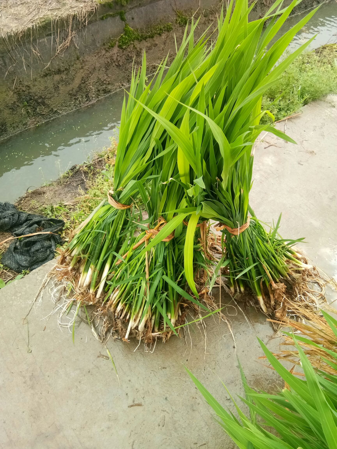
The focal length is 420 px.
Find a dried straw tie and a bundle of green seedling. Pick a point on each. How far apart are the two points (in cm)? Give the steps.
Dried straw tie: at (149, 236), depth ≈ 78.3 cm
Bundle of green seedling: at (133, 186), depth ≈ 76.4 cm
Offset in the image plane ≈ 9.7 cm
Depth offset = 78.3 − 76.4 = 1.9 cm
Distance = √(offset in the image plane² + depth offset²) = √(9.7² + 1.9²) = 9.9 cm
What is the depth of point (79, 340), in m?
0.858
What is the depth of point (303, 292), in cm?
89.2
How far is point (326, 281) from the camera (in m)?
0.935
